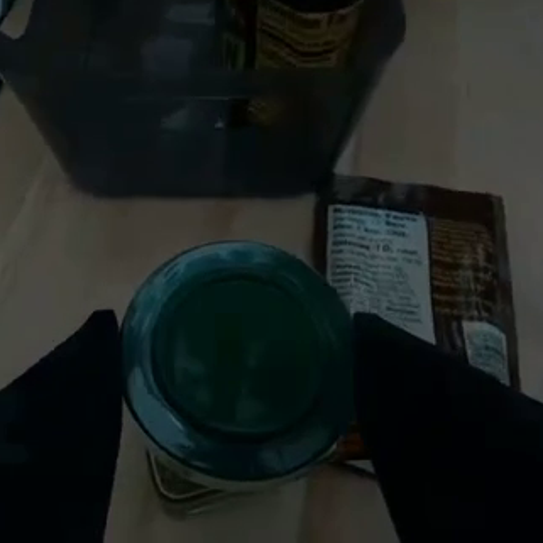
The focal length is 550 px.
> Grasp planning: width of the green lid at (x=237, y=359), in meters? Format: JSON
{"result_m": 0.043}
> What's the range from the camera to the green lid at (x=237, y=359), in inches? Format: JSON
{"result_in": 3.9}
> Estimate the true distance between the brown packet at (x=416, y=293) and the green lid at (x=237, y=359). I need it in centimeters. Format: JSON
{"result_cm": 12.8}
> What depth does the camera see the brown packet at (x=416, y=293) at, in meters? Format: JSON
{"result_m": 0.204}
